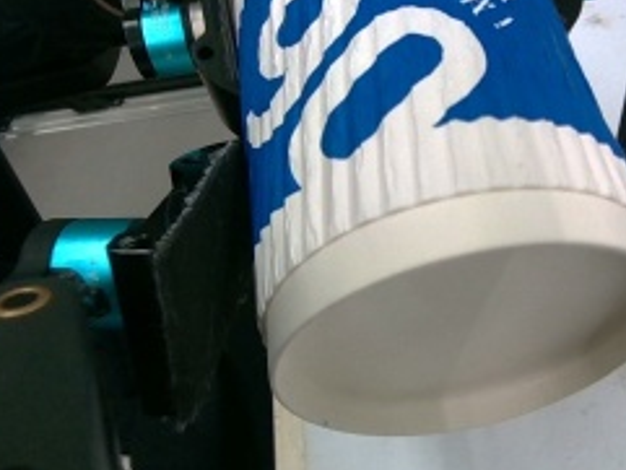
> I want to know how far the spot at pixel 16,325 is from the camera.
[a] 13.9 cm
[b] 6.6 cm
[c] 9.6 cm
b
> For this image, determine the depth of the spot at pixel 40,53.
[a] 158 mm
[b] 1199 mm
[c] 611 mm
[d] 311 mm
d
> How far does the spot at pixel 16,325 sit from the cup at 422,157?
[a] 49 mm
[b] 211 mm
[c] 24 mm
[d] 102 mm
a
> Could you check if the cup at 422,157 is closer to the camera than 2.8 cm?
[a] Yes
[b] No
b
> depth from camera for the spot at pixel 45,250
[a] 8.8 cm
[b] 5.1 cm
a
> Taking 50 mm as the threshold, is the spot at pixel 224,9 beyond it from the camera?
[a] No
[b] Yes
b
